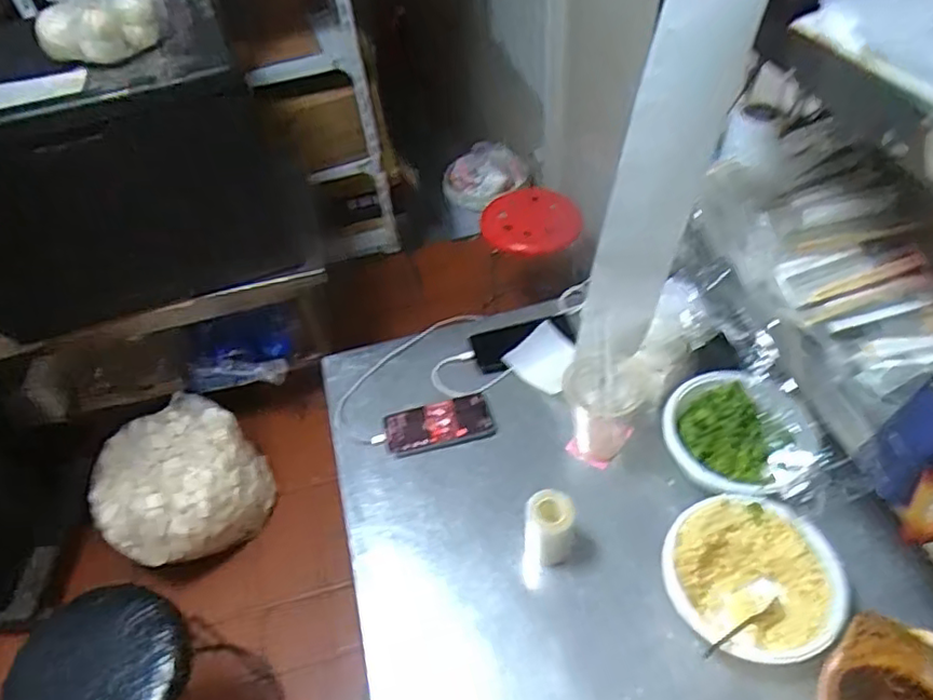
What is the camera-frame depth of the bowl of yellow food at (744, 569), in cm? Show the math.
Edge pixels: (663, 580), (848, 580)
True size across the view ≈ 19.5 cm
Size in the image = 848 − 663 = 185 px
Focal length ≈ 650 px
Distance from the camera = focal length × true size ÷ size in the image = 650 × 19.5 ÷ 185 = 68.5 cm
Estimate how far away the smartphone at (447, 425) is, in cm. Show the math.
Edge pixels: (385, 438), (491, 414)
True size across the view ≈ 14.8 cm
Size in the image = √((491 − 385)² + (438 − 414)²) = 109 px
Distance from the camera = focal length × true size ÷ size in the image = 650 × 14.8 ÷ 109 = 88.3 cm
